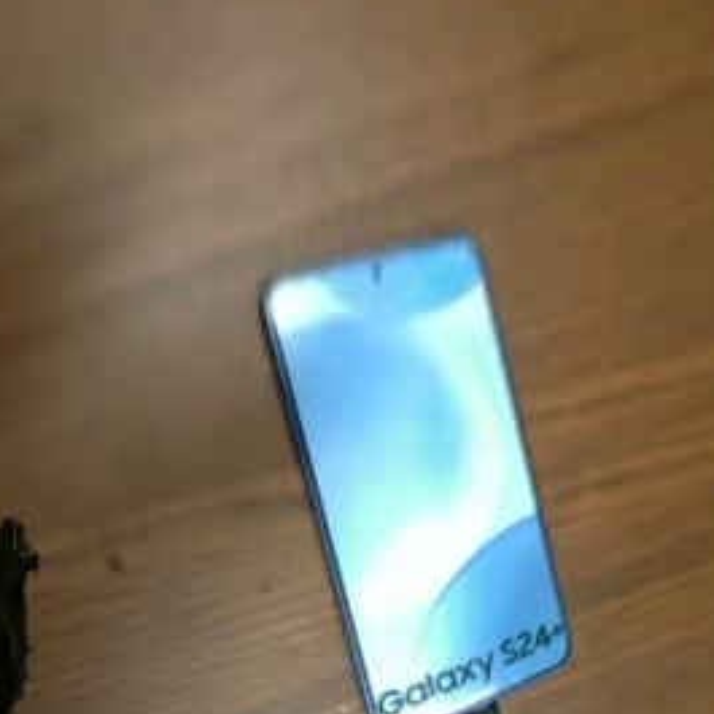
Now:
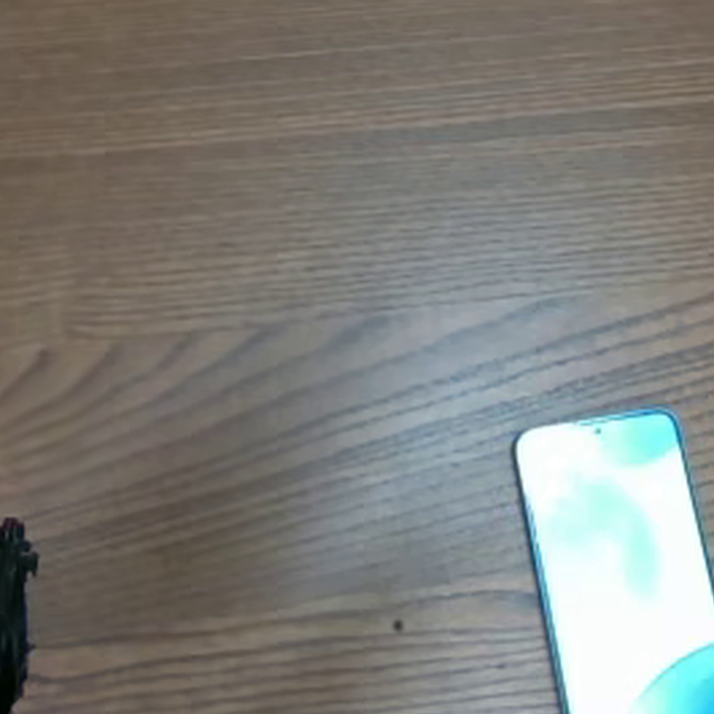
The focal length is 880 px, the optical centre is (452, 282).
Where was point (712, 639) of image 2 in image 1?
[525, 514]
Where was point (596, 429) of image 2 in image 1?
[374, 268]
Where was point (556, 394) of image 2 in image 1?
[317, 225]
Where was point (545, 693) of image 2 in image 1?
[323, 610]
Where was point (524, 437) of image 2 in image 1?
[274, 287]
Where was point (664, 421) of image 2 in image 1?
[463, 253]
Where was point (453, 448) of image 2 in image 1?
[175, 314]
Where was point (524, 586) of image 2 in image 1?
[287, 485]
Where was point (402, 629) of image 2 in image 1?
[123, 567]
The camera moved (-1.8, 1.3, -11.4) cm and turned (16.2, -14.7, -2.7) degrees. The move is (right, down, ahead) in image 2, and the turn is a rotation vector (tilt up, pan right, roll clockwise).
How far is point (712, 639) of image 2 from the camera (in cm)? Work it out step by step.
Same point in image 1: (525, 514)
Lens distortion: small
Corrected for the turn = (525, 514) rotated by (-16.2, 14.7, 2.7) degrees = (770, 846)
Shift in y = 846 − 639 = 207 px
Pixels from centre = 846 − 282 = 564 px
Depth = (focal length × move down − pixels from centre × move ahead) ÷ shift = (880 × 1.3 − 564 × (-11.4)) ÷ 207 = (1144 − (-6429.6)) ÷ 207 = 7573.6 ÷ 207 = 36.6 cm
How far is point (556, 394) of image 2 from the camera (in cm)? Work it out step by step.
Same point in image 1: (317, 225)
Lens distortion: small
Corrected for the turn = (317, 225) rotated by (-16.2, 14.7, 2.7) degrees = (542, 477)
Shift in y = 477 − 394 = 83 px
Pixels from centre = 477 − 282 = 195 px
Depth = (focal length × move down − pixels from centre × move ahead) ÷ shift = (880 × 1.3 − 195 × (-11.4)) ÷ 83 = (1144 − (-2223)) ÷ 83 = 3367 ÷ 83 = 40.6 cm
